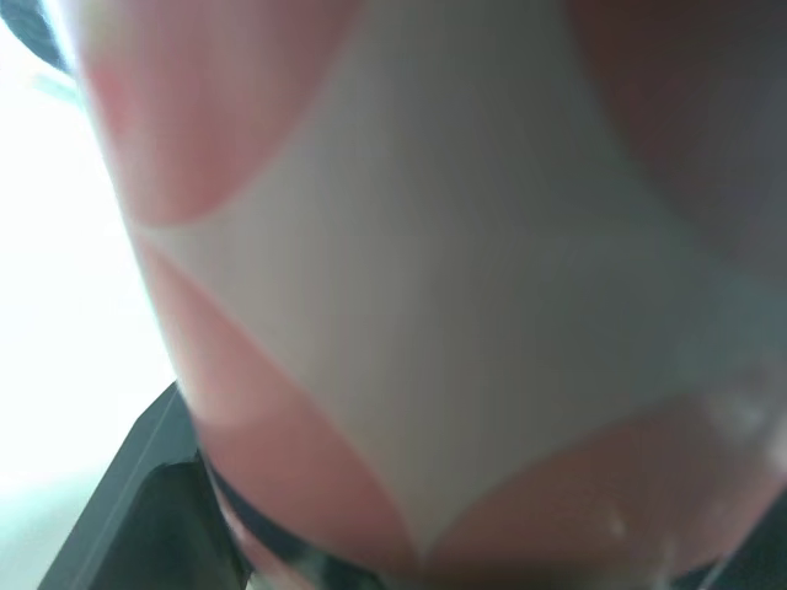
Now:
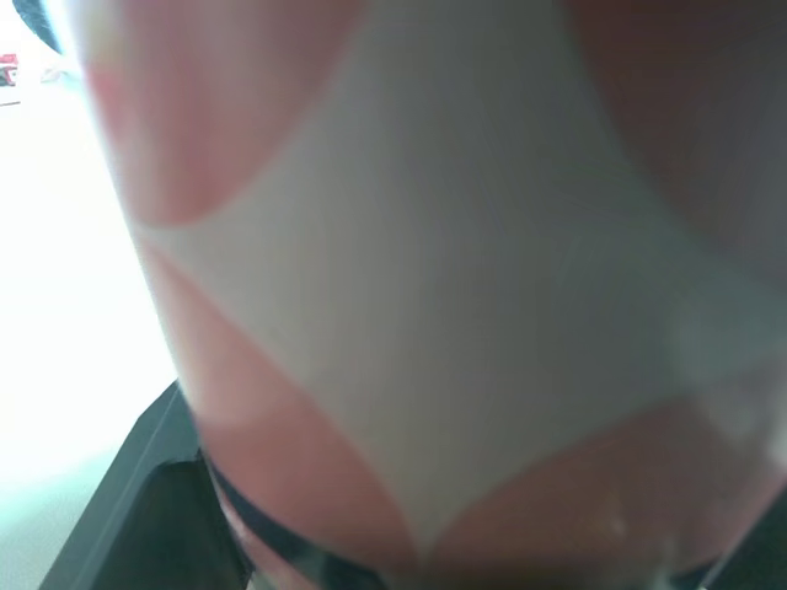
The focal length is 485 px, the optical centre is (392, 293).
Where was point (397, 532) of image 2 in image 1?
moved
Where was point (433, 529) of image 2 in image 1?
moved
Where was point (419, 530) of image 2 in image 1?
moved
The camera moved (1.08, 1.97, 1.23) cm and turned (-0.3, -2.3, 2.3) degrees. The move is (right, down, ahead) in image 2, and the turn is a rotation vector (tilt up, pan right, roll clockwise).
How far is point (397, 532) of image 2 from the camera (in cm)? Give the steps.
In image 1: it moved, so can't triangulate
Depth ≈ 6.4 cm
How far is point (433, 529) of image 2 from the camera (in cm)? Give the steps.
In image 1: it moved, so can't triangulate
Depth ≈ 6.3 cm
